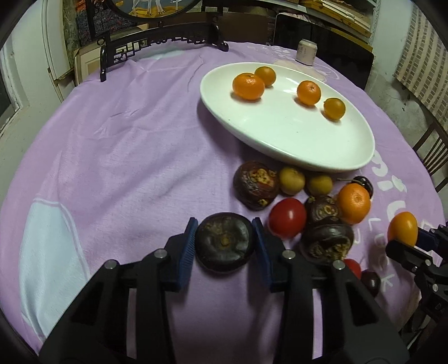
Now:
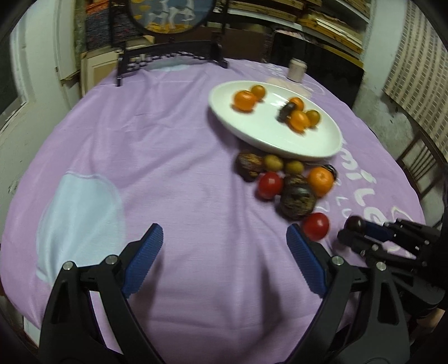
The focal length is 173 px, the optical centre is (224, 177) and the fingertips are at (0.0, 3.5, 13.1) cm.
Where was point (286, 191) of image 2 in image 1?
[312, 234]
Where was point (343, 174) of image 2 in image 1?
[375, 185]
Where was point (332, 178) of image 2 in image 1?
[369, 198]
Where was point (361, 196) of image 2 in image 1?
[393, 213]
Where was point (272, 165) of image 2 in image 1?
[290, 184]
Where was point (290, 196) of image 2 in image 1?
[317, 242]
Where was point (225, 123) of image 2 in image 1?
[223, 121]
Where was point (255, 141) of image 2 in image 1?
[266, 148]
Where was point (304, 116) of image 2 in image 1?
[324, 106]
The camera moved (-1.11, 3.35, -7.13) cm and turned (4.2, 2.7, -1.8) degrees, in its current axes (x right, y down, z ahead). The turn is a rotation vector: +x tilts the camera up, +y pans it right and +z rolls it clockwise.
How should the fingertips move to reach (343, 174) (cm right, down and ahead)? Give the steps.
Match in image 1: (375, 185)
Lens distortion: too large to triangulate
Estimated depth ≈ 24.4 cm
Right of the camera ≈ 20.5 cm
Down from the camera ≈ -0.5 cm
Offset = (right, down, depth) − fingertips = (20.5, -0.5, 24.4) − (0.0, 3.5, 13.1) = (20.5, -4.0, 11.3) cm
Between the fingers? no
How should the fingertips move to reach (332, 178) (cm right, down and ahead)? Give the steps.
Match in image 1: (369, 198)
Lens distortion: too large to triangulate
Estimated depth ≈ 19.8 cm
Right of the camera ≈ 14.6 cm
Down from the camera ≈ 0.1 cm
Offset = (right, down, depth) − fingertips = (14.6, 0.1, 19.8) − (0.0, 3.5, 13.1) = (14.6, -3.4, 6.7) cm
Between the fingers? no
